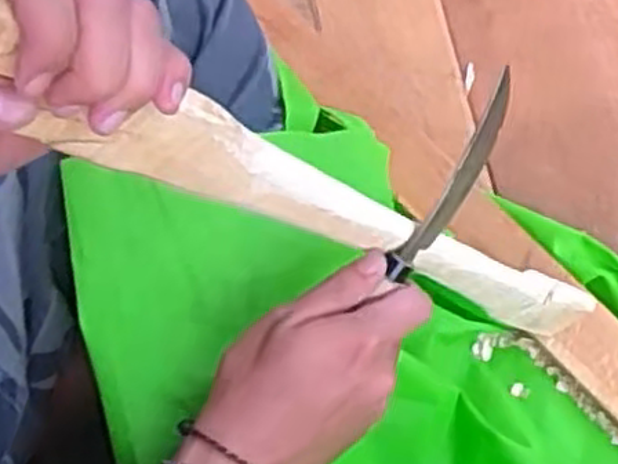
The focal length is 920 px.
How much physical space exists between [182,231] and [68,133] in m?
0.190

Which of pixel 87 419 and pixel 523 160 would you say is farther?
pixel 523 160

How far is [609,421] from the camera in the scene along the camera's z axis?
65.1cm

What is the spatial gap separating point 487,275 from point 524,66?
11.42 inches

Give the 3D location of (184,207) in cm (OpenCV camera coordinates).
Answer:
(-7.1, -1.4, 54.3)

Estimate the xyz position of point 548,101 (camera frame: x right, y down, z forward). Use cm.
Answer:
(20.1, -10.9, 75.3)

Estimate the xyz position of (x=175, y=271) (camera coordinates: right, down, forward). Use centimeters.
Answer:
(-7.4, 2.2, 53.3)

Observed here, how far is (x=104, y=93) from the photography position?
0.321 metres

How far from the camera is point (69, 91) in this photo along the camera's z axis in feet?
1.047

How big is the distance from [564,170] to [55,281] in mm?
402

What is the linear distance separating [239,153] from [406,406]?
0.964 feet

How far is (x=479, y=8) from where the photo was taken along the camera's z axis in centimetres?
79.0

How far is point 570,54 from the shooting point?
0.764 m

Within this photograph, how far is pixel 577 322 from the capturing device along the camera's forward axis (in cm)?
64.3

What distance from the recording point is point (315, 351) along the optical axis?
456mm

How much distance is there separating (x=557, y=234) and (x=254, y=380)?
1.005 ft

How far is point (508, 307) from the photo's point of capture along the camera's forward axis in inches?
23.04

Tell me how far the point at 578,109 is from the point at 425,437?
30.3cm

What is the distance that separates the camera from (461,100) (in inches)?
29.90
